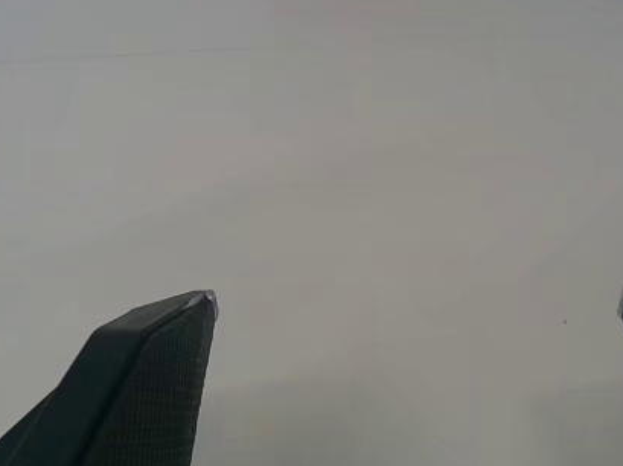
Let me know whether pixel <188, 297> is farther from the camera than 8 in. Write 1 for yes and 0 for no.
0
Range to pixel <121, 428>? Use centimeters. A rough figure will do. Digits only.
7
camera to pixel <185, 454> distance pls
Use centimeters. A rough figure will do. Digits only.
9
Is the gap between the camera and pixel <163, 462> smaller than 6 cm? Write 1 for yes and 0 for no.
0
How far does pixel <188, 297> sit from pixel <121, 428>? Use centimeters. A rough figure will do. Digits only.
3
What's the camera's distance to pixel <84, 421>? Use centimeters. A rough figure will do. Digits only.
6
